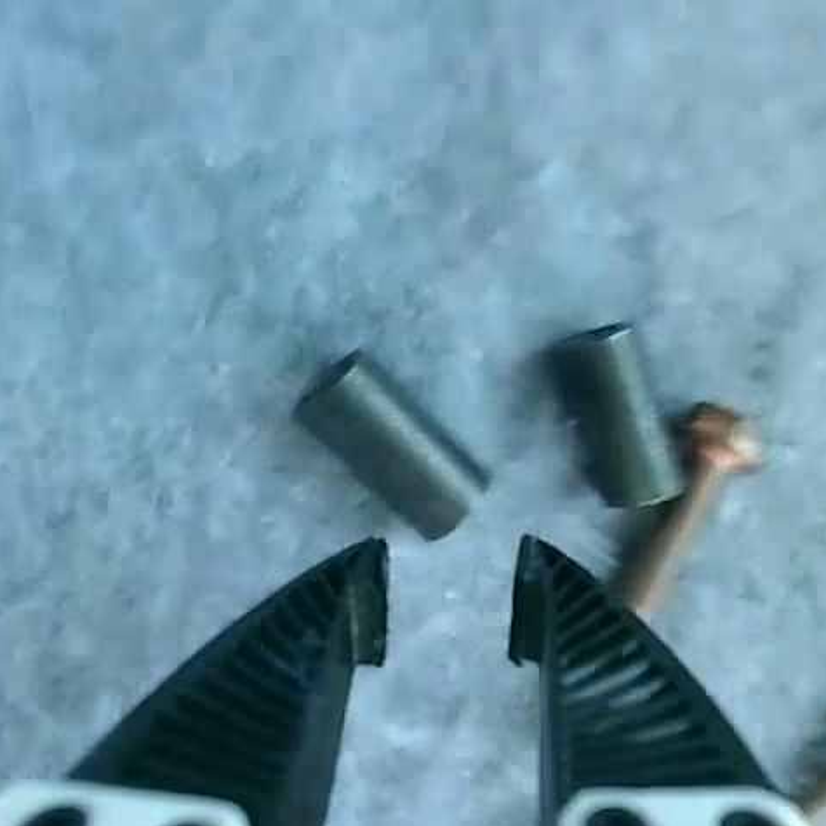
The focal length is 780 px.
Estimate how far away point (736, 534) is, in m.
0.176
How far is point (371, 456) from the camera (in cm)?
13.6
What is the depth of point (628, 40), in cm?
16.3
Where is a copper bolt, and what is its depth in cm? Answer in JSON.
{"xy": [727, 442], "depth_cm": 15.7}
